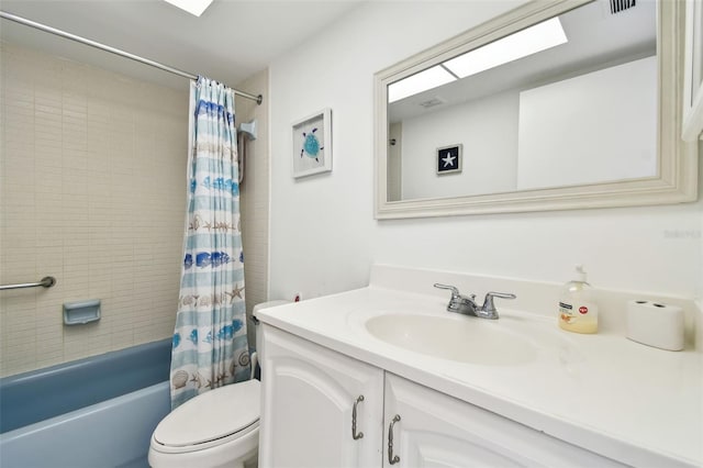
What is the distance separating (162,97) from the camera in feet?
6.89

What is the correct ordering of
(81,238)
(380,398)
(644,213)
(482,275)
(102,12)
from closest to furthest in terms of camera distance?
1. (380,398)
2. (644,213)
3. (482,275)
4. (102,12)
5. (81,238)

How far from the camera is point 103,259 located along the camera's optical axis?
1.85m

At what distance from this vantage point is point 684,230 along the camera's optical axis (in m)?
0.67

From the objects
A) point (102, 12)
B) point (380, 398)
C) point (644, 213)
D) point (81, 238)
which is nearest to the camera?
point (380, 398)

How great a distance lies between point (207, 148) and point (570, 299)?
175cm

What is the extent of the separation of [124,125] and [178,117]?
0.36m

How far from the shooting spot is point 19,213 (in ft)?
5.26

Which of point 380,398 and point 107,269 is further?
point 107,269

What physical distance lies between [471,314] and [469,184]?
44cm

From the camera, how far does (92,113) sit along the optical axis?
5.99 feet

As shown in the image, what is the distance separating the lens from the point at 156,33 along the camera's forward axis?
1536 millimetres

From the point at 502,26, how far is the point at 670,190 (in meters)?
0.67

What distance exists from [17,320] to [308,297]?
163 cm

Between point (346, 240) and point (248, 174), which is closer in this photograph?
point (346, 240)

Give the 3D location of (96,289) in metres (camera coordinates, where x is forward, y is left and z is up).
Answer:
(1.82, 1.62, -0.35)

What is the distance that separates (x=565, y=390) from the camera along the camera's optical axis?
0.45m

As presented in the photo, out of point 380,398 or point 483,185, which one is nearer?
point 380,398

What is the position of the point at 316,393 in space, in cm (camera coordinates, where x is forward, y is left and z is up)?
(72, 9, -40)

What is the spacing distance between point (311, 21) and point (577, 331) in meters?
1.69

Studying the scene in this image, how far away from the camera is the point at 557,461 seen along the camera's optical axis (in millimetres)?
396

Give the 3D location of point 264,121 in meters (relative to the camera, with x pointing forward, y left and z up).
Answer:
(1.86, 0.57, 0.73)

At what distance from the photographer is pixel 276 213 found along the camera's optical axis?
5.85 feet
